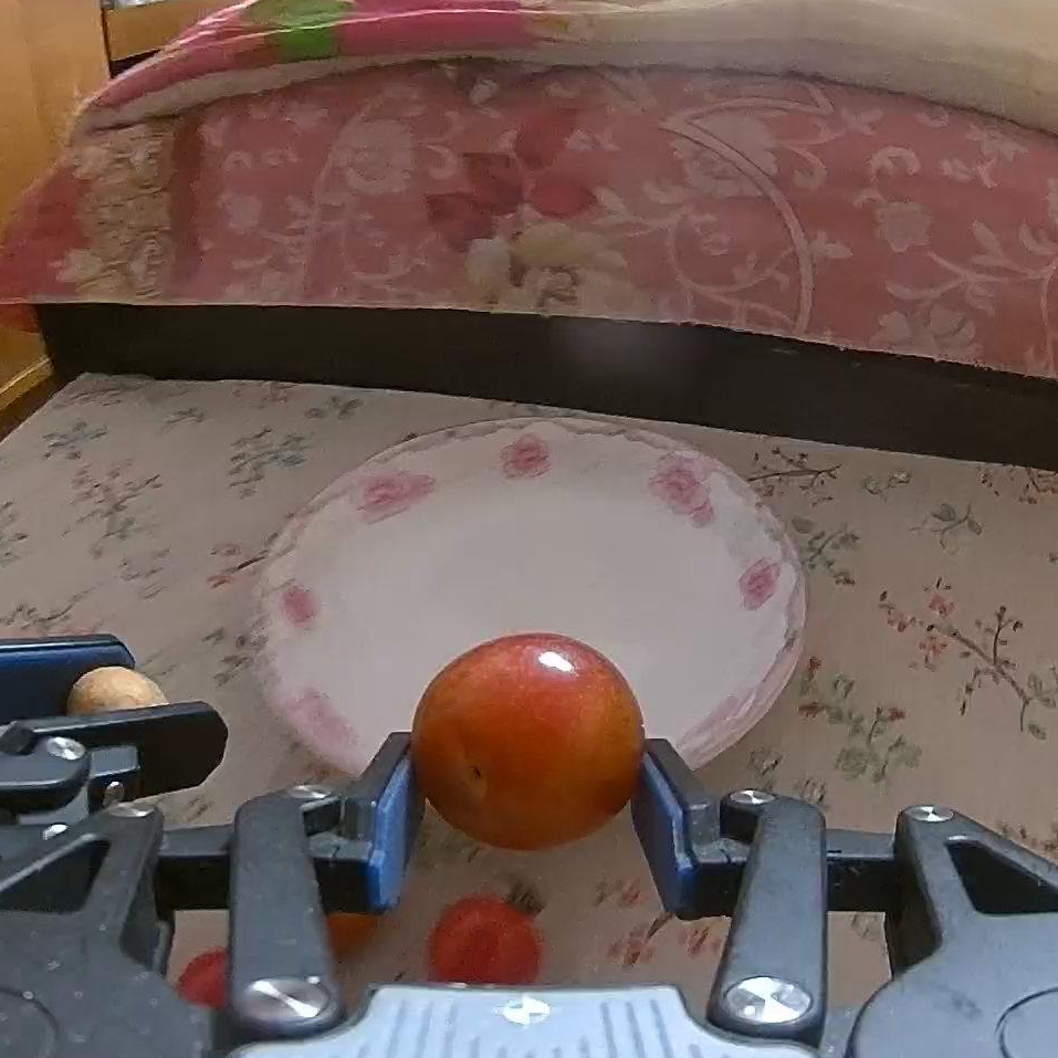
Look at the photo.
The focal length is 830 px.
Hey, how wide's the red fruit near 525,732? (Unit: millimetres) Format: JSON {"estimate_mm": 37}
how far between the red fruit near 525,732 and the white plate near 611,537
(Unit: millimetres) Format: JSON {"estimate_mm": 197}
